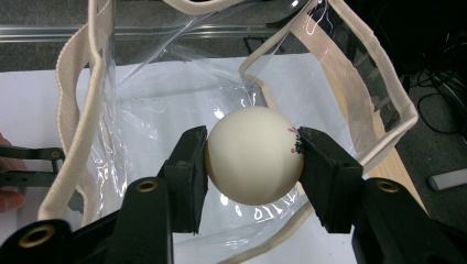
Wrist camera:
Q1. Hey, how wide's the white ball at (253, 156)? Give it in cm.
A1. 3.6 centimetres.

